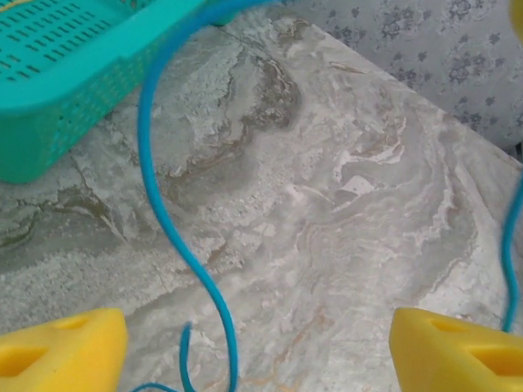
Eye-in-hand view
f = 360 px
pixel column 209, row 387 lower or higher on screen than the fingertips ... Lower.
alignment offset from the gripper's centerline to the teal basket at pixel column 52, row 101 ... Left by 7.2 centimeters, up by 4.7 centimeters.
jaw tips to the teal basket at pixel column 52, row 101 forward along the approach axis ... 5.7 centimeters.
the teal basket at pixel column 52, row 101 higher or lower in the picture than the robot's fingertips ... Higher.
